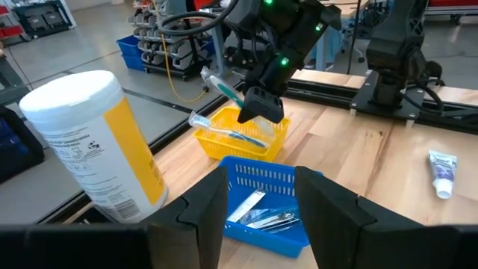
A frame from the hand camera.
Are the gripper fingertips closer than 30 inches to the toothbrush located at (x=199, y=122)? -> yes
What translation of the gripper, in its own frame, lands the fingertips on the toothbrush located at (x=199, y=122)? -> left: 3.4 inches, down: 2.8 inches, forward: 13.1 inches
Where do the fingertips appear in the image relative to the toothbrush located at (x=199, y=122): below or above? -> below
